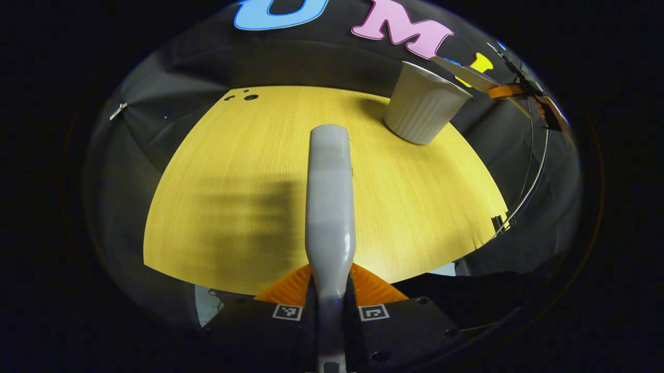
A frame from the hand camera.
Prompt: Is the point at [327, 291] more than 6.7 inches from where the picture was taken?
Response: no

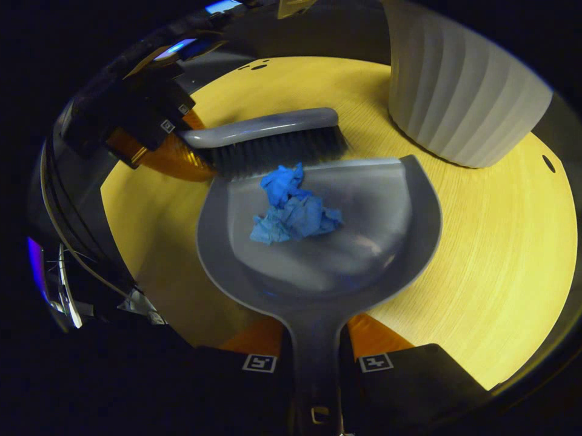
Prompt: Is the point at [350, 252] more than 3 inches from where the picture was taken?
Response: yes

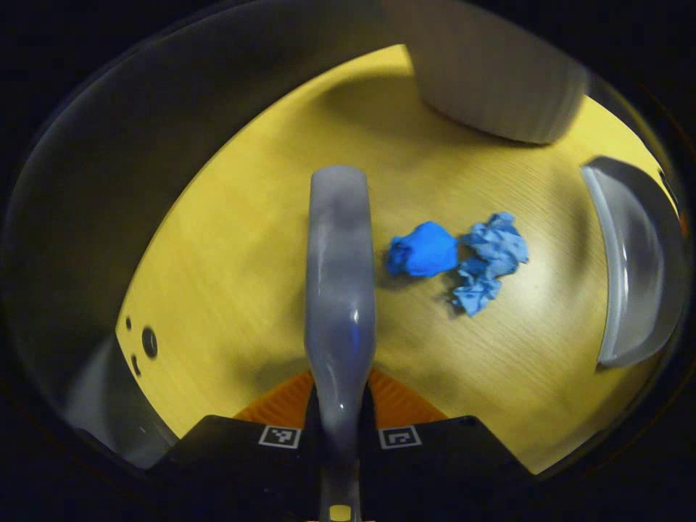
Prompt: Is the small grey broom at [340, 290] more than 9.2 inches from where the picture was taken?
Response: no

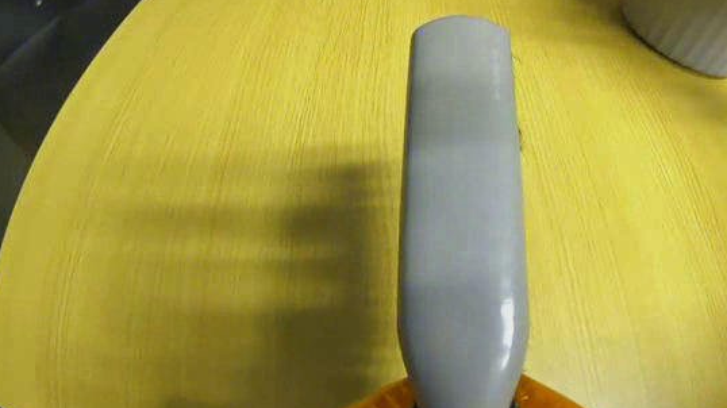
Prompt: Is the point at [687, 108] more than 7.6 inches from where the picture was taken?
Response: yes

